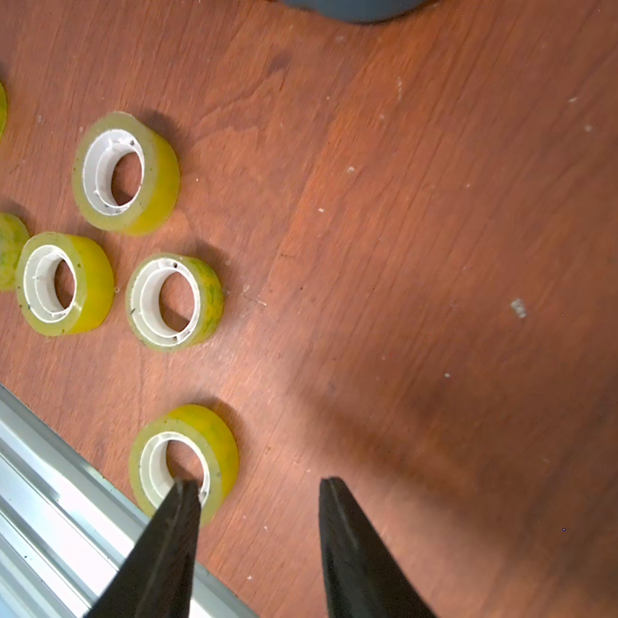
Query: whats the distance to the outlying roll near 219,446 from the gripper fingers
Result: The outlying roll near 219,446 sits 54mm from the gripper's fingertips.
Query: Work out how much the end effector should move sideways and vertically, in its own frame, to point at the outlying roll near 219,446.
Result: In the end effector's frame, pointing the fingers straight at the outlying roll near 219,446 calls for a shift of 21mm left and 26mm down.
